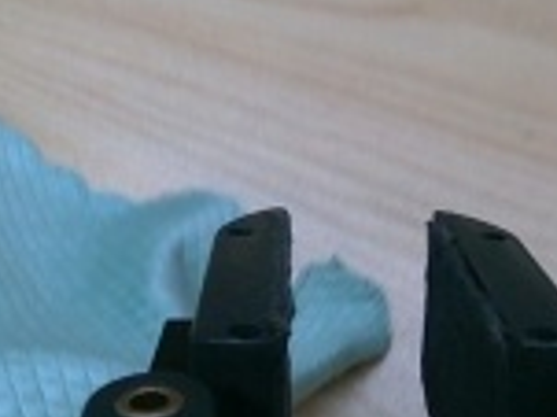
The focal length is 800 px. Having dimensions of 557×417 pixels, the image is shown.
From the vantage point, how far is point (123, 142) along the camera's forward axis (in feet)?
0.58

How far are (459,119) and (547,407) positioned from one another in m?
0.11

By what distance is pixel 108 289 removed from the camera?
14.3cm

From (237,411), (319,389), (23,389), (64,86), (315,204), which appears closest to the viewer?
(237,411)

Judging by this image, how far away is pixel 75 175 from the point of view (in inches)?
6.79

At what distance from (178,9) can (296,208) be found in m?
0.06

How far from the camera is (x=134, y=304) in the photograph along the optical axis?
0.456 ft

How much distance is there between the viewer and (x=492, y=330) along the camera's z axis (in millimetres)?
78

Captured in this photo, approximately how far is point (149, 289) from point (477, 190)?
71mm

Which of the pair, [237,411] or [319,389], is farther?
[319,389]

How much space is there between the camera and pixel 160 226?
153 mm

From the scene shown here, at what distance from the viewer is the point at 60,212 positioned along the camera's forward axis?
0.17m

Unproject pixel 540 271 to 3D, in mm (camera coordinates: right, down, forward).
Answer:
(29, 7, 87)

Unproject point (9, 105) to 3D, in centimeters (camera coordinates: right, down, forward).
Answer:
(-6.1, -2.3, 18.4)

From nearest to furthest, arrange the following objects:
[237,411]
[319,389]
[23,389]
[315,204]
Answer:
1. [237,411]
2. [23,389]
3. [319,389]
4. [315,204]

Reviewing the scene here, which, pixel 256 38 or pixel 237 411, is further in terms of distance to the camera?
pixel 256 38

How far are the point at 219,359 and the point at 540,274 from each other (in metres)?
0.04

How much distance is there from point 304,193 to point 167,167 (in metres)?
0.03

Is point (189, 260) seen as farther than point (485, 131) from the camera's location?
No

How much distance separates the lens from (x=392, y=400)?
14.1 cm

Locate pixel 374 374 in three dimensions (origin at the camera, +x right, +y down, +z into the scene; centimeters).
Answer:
(1.7, 3.0, 14.2)

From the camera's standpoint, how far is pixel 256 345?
0.07 meters
